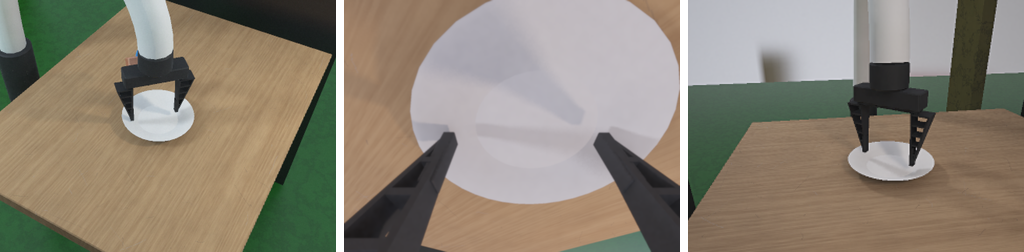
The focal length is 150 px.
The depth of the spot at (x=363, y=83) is 94 millimeters.
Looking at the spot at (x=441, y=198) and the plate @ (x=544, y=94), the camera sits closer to the plate @ (x=544, y=94).
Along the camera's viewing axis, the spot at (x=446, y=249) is 285 millimeters out.
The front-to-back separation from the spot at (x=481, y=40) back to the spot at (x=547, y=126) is 43 millimeters.
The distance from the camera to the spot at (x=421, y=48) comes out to 83 millimeters.
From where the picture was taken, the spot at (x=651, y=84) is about 79 millimeters away.
